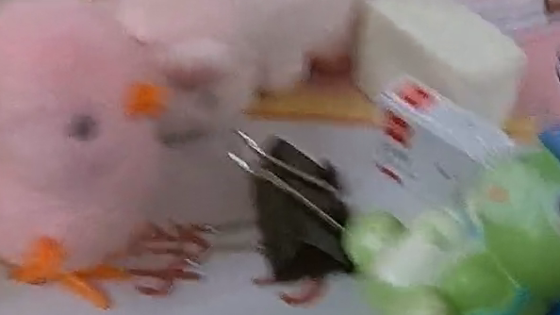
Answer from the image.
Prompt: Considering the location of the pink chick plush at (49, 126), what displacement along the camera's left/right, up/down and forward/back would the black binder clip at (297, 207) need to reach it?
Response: left by 4.9 cm, up by 1.5 cm, back by 6.1 cm

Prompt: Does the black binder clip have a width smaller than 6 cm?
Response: yes

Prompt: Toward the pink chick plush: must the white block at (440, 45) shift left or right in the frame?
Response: left

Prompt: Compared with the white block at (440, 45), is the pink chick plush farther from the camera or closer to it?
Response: closer

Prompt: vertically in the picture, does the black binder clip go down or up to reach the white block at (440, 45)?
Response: up

